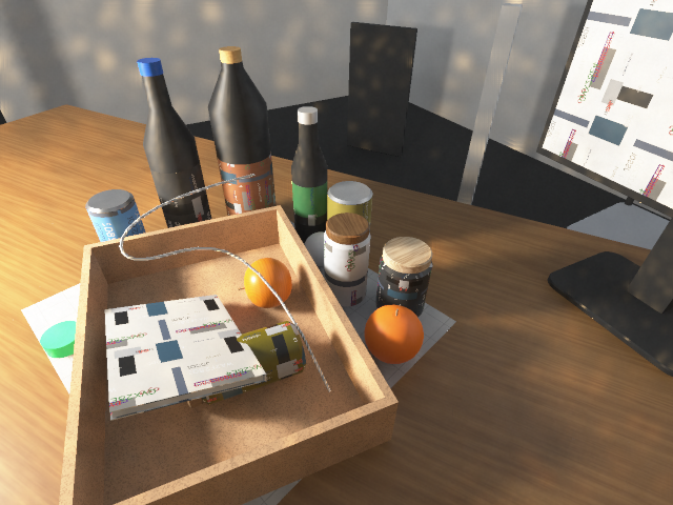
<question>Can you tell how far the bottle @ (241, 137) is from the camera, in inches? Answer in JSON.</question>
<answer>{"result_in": 23.8}</answer>
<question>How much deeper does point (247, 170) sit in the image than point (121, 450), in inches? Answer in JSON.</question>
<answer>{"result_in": 8.1}</answer>
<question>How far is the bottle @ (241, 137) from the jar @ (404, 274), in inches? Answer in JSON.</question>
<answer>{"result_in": 12.4}</answer>
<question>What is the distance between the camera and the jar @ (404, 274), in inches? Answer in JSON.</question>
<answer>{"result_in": 20.8}</answer>
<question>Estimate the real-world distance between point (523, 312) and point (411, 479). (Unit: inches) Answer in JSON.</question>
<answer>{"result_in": 12.2}</answer>
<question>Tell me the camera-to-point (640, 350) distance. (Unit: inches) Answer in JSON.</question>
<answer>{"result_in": 21.3}</answer>
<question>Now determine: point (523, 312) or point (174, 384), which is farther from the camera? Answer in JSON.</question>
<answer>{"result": "point (523, 312)"}</answer>
